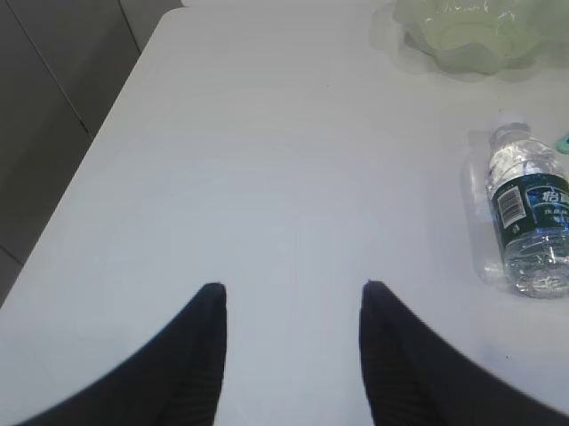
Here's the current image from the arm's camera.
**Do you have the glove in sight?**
no

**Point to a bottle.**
[526, 217]

